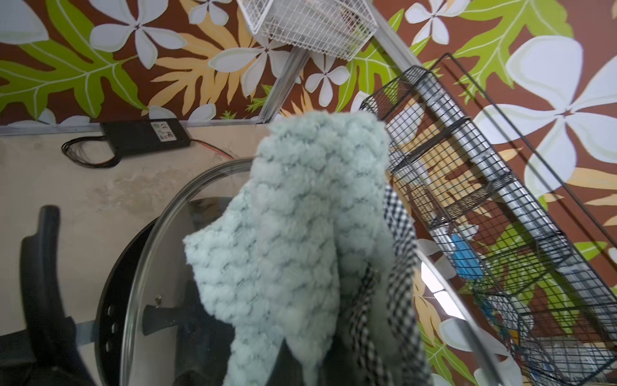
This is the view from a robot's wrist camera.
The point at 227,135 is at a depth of 23.3 inches.
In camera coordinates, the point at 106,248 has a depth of 13.4 inches.
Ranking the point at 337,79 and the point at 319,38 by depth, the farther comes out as the point at 337,79.
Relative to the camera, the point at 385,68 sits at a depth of 19.0 inches.
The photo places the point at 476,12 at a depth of 14.4 inches.
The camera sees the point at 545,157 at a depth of 13.8 inches.
